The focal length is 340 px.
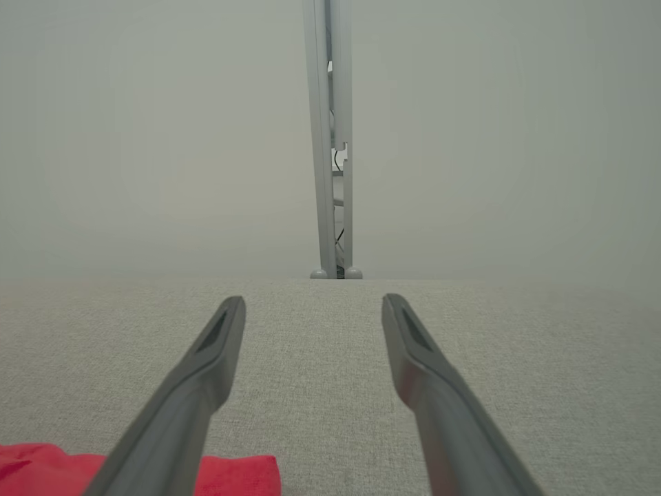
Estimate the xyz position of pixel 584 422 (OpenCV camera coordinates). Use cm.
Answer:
(16.9, 11.7, 23.2)

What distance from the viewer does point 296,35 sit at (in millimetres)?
579

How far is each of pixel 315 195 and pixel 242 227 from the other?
175 millimetres

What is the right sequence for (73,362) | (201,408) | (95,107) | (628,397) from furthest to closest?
1. (95,107)
2. (73,362)
3. (628,397)
4. (201,408)

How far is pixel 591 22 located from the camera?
54.0 centimetres

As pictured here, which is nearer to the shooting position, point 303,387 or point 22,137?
point 303,387

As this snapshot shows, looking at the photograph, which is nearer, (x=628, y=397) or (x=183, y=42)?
(x=628, y=397)

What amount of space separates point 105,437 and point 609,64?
81.6cm

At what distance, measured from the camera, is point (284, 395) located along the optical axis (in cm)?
24.9

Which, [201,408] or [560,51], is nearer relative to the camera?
[201,408]

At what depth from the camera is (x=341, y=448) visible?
210 millimetres

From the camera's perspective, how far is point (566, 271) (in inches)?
27.79

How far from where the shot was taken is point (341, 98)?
0.620m

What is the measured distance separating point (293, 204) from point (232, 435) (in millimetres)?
523

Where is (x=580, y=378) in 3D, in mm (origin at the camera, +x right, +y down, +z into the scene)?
(193, 101, 270)

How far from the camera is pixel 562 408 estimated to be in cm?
24.3

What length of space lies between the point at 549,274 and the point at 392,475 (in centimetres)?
65.9

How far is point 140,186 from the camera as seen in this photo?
0.696 m

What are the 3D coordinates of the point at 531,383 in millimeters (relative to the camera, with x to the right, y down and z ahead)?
(151, 102, 263)

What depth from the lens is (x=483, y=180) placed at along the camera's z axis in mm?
653

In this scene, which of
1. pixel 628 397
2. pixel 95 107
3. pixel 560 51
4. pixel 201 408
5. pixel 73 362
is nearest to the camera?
pixel 201 408

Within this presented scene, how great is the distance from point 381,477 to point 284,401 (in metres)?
0.082

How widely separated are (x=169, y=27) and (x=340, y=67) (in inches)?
12.35
